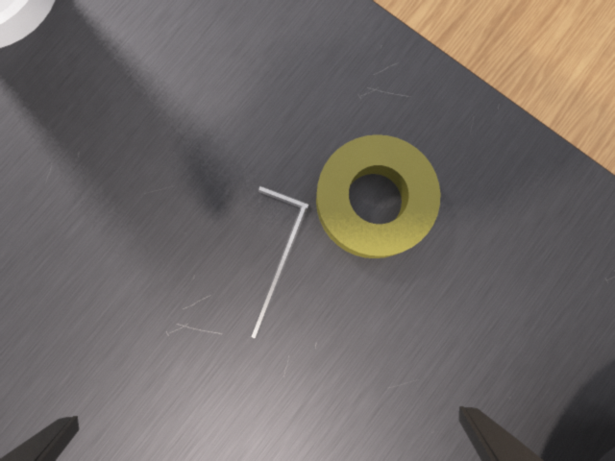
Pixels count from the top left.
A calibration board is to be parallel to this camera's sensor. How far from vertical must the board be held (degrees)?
roughly 83°

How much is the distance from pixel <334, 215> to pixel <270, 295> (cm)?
roughly 5.6 centimeters

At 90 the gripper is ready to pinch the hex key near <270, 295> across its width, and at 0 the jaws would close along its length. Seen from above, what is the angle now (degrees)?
roughly 68°

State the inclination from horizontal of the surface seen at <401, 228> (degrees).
roughly 0°

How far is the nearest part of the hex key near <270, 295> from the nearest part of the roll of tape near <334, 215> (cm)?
roughly 0.4 centimeters

